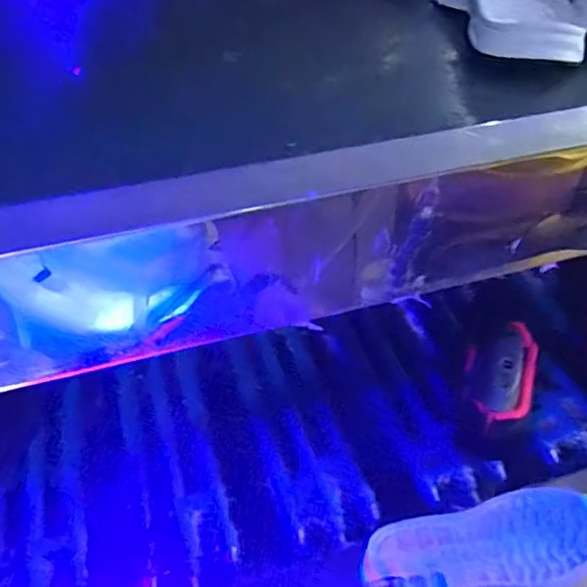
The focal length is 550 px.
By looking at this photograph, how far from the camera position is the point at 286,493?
0.55m

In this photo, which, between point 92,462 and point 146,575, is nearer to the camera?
point 146,575

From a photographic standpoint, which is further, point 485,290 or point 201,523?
point 485,290

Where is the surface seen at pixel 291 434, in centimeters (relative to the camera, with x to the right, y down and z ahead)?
(-0.2, 15.8, 61.1)

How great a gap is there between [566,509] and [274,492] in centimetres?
26.9

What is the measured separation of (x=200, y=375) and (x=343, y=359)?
18.0 cm

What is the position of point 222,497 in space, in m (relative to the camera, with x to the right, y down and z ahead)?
(-0.072, 0.206, 0.553)

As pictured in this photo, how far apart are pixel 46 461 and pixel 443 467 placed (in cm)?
41.7

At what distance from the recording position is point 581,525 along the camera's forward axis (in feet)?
1.55

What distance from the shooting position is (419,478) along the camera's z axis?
1.850 feet

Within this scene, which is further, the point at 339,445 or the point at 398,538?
the point at 339,445

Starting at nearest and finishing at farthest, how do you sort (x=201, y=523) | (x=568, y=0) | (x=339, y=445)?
(x=568, y=0) → (x=201, y=523) → (x=339, y=445)

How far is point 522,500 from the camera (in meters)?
0.49

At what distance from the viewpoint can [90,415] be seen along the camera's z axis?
62.1cm

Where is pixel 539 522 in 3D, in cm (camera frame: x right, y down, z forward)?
(21.6, 20.2, 48.1)

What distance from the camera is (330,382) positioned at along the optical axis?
0.67 m

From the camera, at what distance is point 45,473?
1.878 ft

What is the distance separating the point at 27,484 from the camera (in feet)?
1.84

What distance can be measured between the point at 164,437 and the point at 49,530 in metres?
0.14

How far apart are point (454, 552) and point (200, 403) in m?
0.32

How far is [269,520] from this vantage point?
0.53m

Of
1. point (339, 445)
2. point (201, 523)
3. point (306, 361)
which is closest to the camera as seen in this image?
point (201, 523)

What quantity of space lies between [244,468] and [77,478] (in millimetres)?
174
